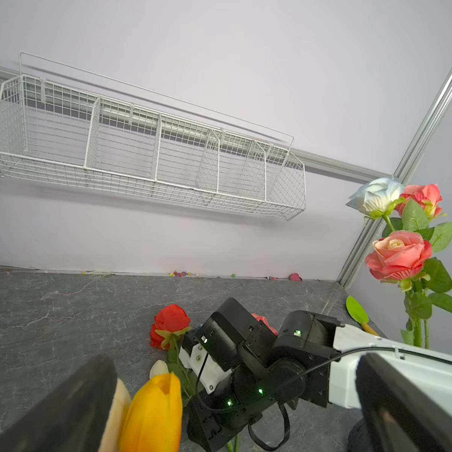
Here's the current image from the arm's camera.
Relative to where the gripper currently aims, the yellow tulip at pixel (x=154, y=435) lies thirty-six millimetres left and forty-seven millimetres down.
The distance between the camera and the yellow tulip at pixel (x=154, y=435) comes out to one hundred seventeen millimetres.
